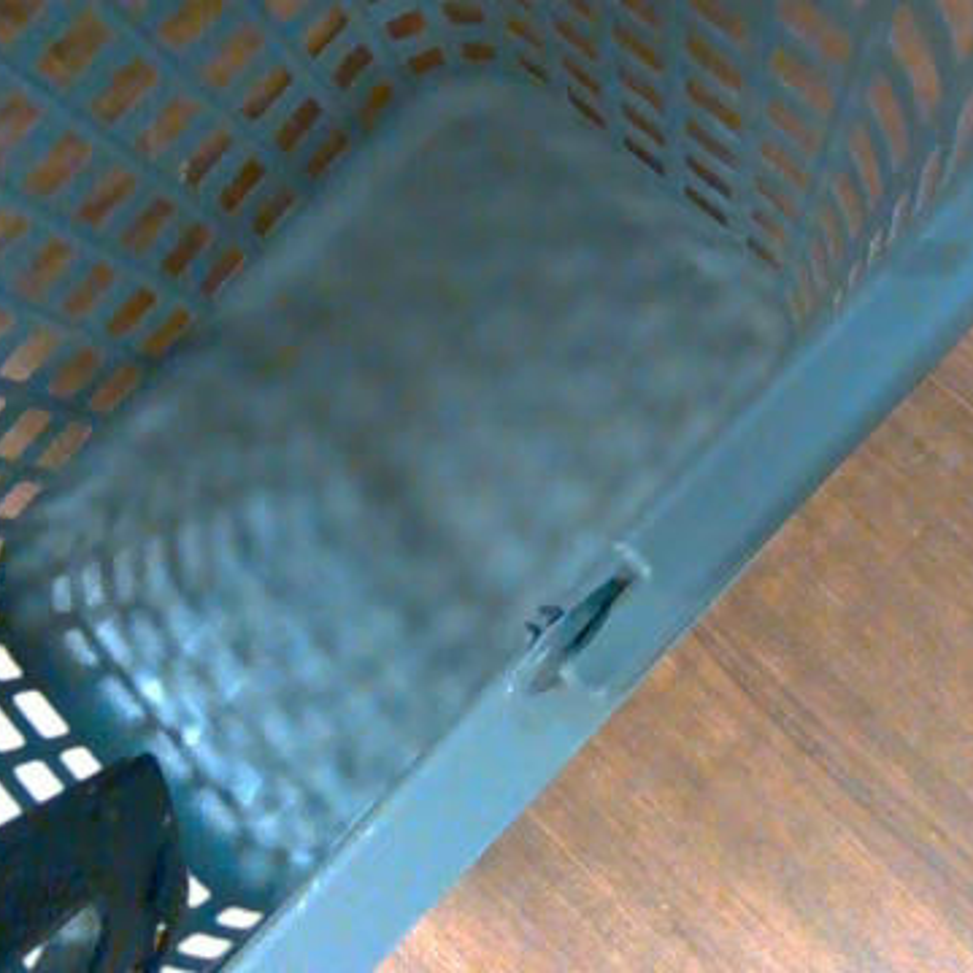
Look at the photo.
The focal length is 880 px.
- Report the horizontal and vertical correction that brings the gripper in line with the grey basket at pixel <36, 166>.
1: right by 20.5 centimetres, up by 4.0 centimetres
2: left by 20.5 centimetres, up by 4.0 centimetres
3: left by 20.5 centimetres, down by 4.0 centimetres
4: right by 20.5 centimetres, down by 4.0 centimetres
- 2
